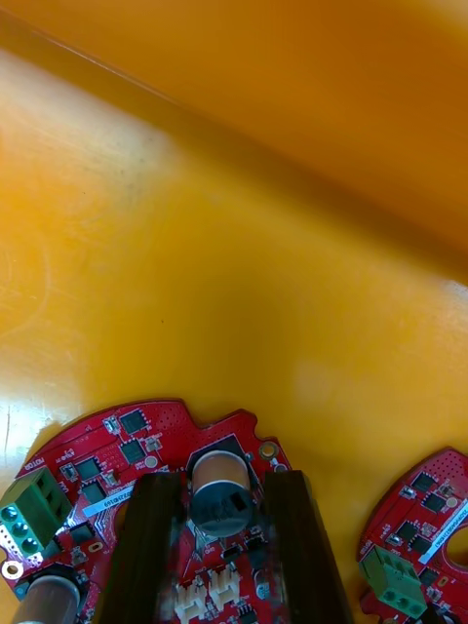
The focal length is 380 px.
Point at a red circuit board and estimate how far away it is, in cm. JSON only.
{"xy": [448, 475], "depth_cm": 12.5}
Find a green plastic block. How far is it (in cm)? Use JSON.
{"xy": [395, 581], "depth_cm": 12.2}
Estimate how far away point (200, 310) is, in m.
0.103
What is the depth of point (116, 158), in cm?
9.0
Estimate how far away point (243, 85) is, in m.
0.091
